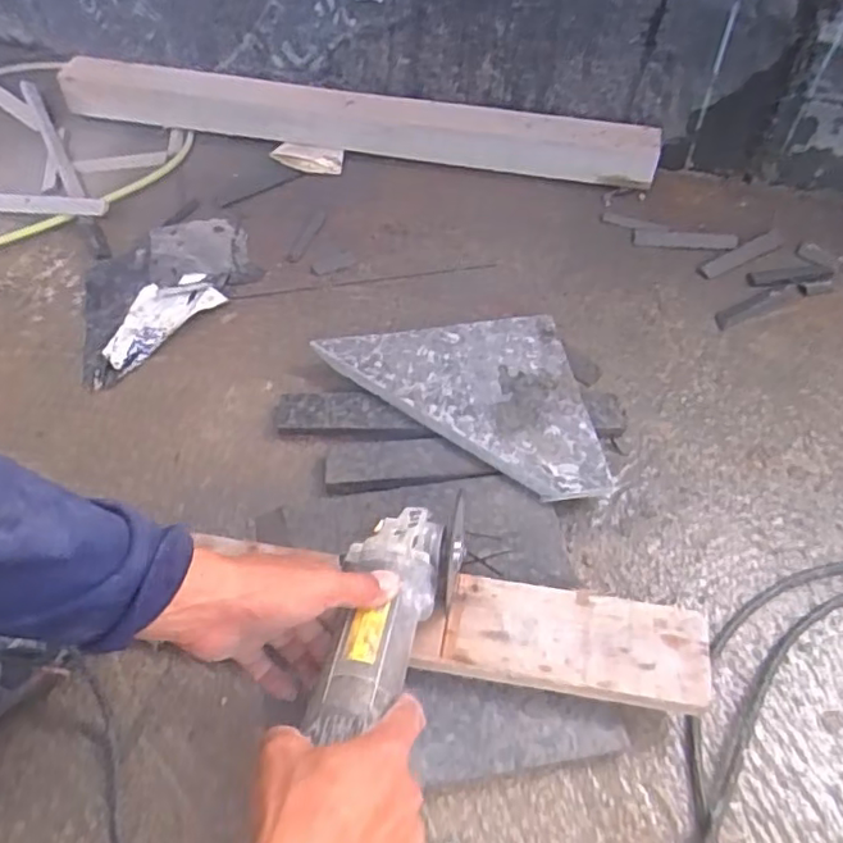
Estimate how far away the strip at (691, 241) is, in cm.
95.7
